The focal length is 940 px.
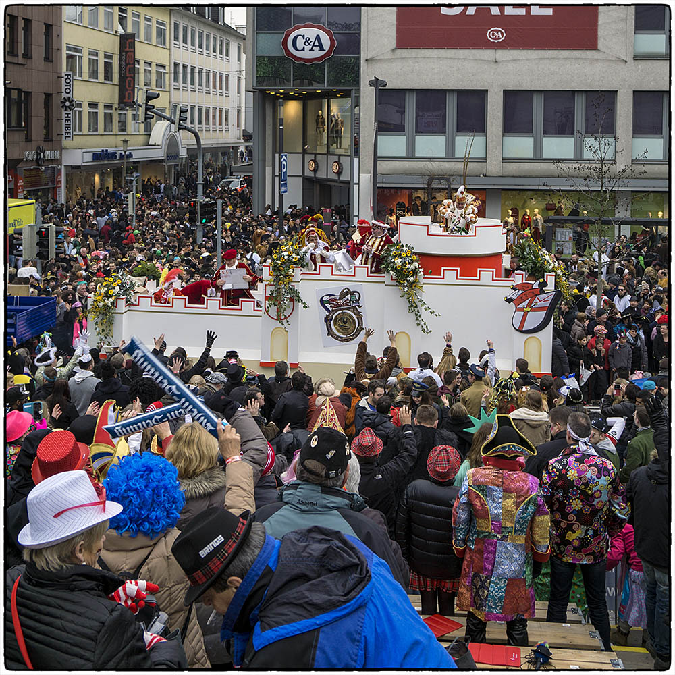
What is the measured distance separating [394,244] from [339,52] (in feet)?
66.2

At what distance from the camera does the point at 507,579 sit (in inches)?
241

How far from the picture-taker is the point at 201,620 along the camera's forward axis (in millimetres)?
4641

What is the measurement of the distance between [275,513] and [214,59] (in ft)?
228

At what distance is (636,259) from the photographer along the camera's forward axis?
26.3 meters

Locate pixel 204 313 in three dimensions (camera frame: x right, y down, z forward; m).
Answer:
(-2.44, -0.44, 17.22)

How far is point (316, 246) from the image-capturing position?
707 inches

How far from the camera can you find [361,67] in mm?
34281

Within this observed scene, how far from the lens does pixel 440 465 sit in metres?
6.50

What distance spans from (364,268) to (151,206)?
2865 cm

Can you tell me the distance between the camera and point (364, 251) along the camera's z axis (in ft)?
55.4

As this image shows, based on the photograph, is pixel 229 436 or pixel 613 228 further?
pixel 613 228

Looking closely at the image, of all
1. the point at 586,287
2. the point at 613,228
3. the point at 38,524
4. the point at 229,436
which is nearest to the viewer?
the point at 38,524

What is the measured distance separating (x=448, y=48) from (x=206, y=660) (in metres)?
31.6

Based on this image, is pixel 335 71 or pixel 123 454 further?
pixel 335 71

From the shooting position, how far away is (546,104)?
33594 mm

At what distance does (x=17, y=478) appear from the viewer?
5449mm

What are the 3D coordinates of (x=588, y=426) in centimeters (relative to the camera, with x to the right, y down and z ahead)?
(175, 62, 654)

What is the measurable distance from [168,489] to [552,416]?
4.05 metres

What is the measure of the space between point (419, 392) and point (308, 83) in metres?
27.6

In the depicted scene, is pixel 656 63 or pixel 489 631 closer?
pixel 489 631

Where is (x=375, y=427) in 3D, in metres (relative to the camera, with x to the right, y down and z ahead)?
(0.32, 0.75, 7.87)

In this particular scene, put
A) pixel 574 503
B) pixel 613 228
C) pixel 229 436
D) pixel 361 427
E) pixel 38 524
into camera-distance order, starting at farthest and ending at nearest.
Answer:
pixel 613 228, pixel 361 427, pixel 574 503, pixel 229 436, pixel 38 524
